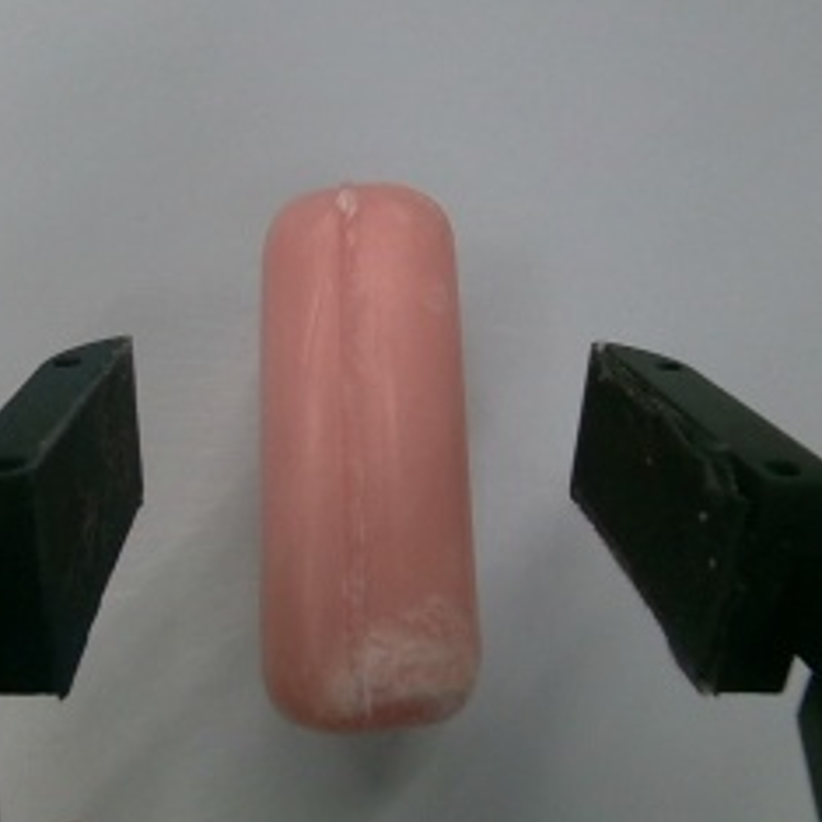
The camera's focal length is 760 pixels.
Checking: how far is the pink sausage at pixel <365, 456> from my camera right now, in cm? A rough figure will do. Digits only.
10
Grasp planning: width of the pink sausage at pixel <365, 456>, in cm? A rough figure will do. Digits only.
3
Give me a length estimate for the pink sausage at pixel <365, 456>. In cm, please. A rough figure will do. Digits only.
8
